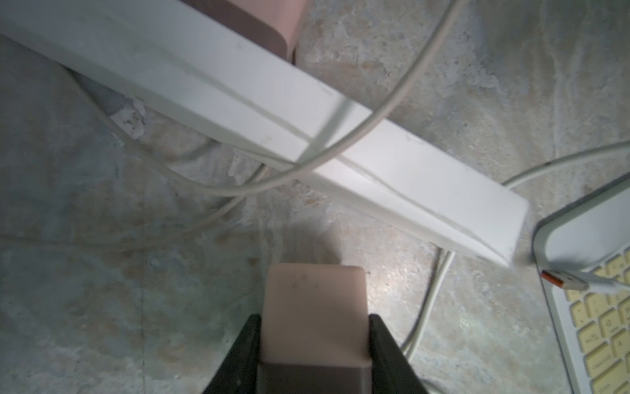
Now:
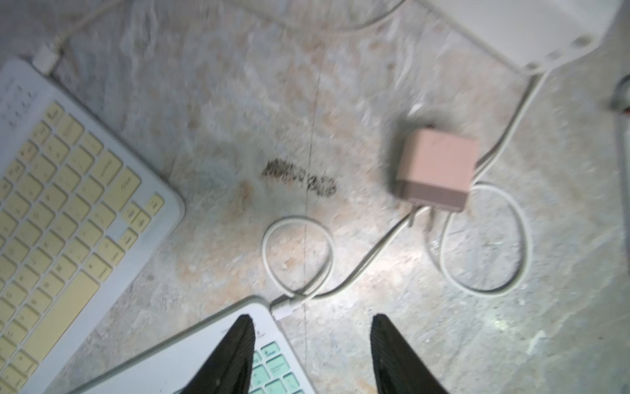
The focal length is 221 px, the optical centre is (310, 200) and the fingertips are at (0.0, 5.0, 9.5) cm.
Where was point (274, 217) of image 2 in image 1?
out of view
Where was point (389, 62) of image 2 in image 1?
[251, 256]
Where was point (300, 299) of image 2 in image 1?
out of view
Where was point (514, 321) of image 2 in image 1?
out of view
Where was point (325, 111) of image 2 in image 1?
[161, 341]
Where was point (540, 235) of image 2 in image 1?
out of view
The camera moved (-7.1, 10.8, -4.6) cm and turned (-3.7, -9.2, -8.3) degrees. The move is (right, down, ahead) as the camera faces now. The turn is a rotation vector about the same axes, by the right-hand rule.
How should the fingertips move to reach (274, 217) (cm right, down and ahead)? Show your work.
In image 1: out of view, so can't triangulate
Depth by eye ≈ 17.4 cm
Right of the camera = (x - centre x) · depth / focal length = (274 - 310) · 17.4 / 221 = -2.8 cm
Down from the camera = (y - centre y) · depth / focal length = (217 - 200) · 17.4 / 221 = 1.3 cm
Offset = (right, down, depth) - fingertips = (-2.8, 1.3, 17.4) - (0.0, 5.0, 9.5) = (-2.8, -3.7, 7.9) cm
Between the fingers? no
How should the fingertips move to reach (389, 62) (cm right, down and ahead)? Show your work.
In image 1: (251, 256)
Lens distortion: small
Corrected for the turn = (251, 256) rotated by (3.7, 9.2, 8.3) degrees = (282, 233)
Disparity in y = 233 - 62 = 171 px
Pixels from centre = 233 - 200 = 33 px
Depth = (focal length · move down - pixels from centre · move ahead) / disparity = (221 · 10.8 - 33 · (-4.6)) / 171 = (2386.8 - (-151.8)) / 171 = 2538.6 / 171 = 14.8 cm
Right of the camera ≈ 5.4 cm
Down from the camera ≈ -8.6 cm
Offset = (right, down, depth) - fingertips = (5.4, -8.6, 14.8) - (0.0, 5.0, 9.5) = (5.4, -13.6, 5.3) cm
Between the fingers? no
